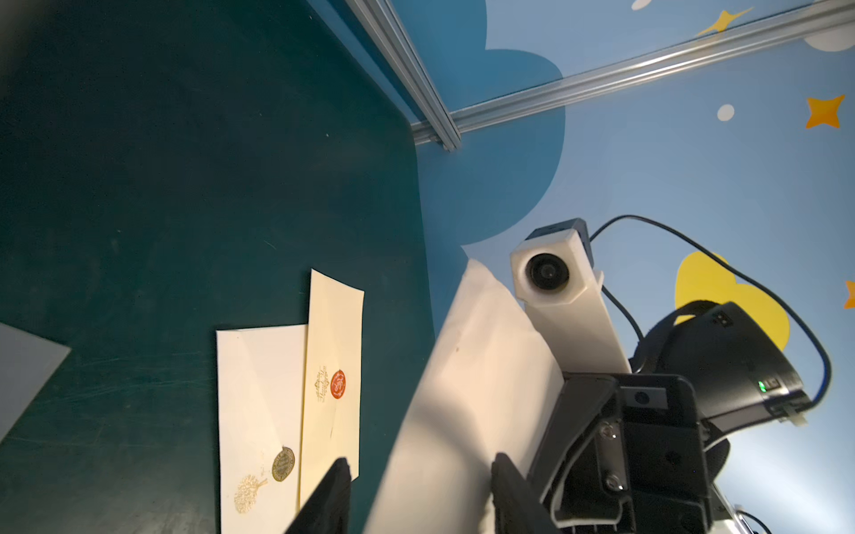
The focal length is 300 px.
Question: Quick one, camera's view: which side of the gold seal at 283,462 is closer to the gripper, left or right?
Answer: right

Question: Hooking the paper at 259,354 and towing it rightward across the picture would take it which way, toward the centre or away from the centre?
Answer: toward the centre

